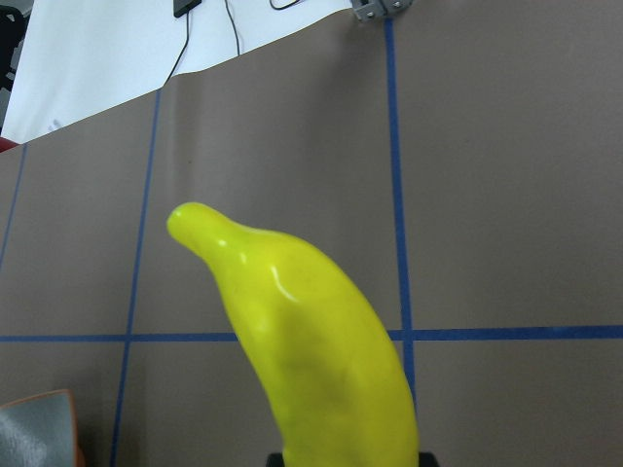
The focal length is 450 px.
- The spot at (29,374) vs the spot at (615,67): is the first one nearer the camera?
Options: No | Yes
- No
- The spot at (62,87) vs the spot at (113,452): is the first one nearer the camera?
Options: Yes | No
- No
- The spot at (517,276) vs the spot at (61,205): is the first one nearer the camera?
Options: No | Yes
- Yes
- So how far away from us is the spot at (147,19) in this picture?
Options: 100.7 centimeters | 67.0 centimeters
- 100.7 centimeters
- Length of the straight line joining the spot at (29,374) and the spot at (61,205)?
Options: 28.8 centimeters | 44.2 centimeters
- 28.8 centimeters
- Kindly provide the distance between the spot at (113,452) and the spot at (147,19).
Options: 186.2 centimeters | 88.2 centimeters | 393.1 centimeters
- 88.2 centimeters
